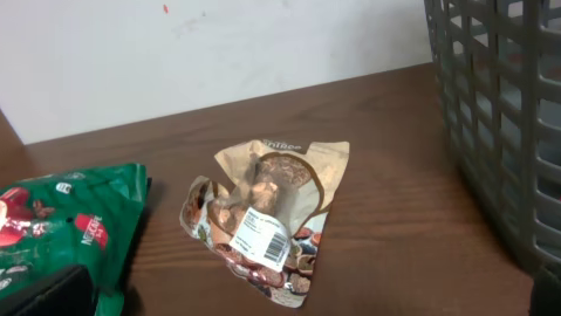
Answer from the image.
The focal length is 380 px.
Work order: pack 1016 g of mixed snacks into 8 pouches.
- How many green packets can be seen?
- One
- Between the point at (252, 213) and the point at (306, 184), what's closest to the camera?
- The point at (252, 213)
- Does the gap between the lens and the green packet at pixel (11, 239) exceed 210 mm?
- Yes
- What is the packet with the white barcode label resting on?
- It is resting on a dark brown wooden surface.
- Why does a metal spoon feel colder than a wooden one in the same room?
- Metal conducts heat away from your hand faster than wood does.
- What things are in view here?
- There is a green packet, a brown and beige packet with a barcode label, and a dark grey basket with holes on a brown wooden surface.
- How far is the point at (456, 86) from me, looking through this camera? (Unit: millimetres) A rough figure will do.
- 278 mm
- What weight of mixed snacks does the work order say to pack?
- 1016 g
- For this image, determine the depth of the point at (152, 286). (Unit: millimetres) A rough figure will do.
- 335 mm
